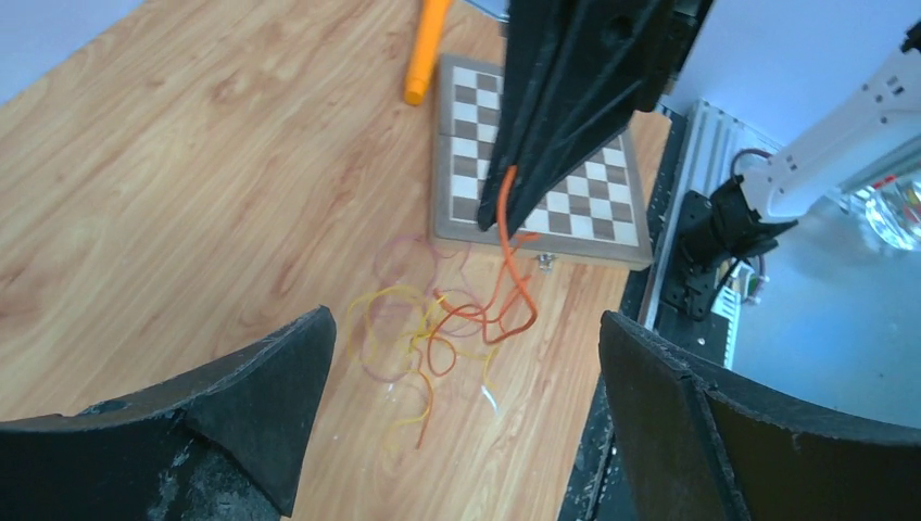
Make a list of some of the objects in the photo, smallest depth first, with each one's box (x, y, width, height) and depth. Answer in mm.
1. pink string: [362, 236, 120, 147]; 509 mm
2. yellow string: [344, 285, 81, 79]; 526 mm
3. orange stick: [404, 0, 49, 105]; 621 mm

